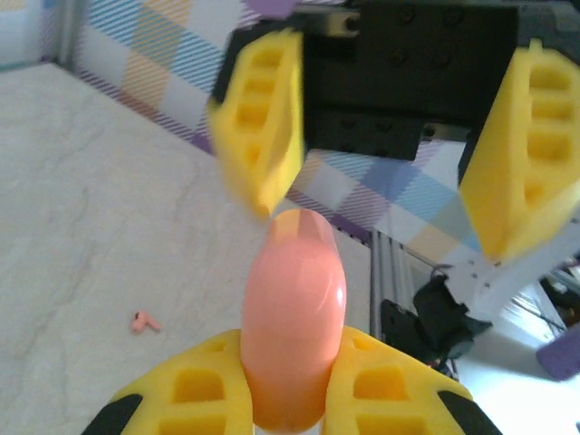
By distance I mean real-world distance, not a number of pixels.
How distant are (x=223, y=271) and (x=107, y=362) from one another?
18.8cm

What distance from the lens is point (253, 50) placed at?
0.404ft

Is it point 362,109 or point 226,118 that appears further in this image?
point 362,109

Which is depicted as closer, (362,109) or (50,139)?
(362,109)

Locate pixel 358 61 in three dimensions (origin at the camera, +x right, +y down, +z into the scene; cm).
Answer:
(3.0, -6.4, 14.4)

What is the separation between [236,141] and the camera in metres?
0.11

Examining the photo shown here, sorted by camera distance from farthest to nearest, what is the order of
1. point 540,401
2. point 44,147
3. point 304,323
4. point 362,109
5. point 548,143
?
point 540,401 > point 44,147 > point 362,109 > point 548,143 > point 304,323

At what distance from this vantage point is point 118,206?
0.48 metres

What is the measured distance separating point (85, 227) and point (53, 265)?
6.6 cm

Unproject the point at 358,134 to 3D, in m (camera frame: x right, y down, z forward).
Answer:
(0.034, -0.039, 0.166)

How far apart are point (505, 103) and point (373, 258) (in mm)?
615

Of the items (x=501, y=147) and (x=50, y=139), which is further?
(x=50, y=139)

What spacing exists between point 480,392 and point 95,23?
3.105 ft

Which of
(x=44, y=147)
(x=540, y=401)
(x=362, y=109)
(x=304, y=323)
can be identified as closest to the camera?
(x=304, y=323)

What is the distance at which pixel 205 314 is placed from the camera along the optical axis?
42.7cm

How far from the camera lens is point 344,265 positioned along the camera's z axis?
63.8cm

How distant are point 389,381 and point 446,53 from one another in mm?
121

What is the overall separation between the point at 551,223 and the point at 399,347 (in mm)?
469

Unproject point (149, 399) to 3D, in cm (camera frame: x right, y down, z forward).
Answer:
(-2.3, 3.1, 6.1)

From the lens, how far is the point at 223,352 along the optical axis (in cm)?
7.5

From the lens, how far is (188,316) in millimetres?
414

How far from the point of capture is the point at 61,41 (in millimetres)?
675

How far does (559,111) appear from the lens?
99 mm
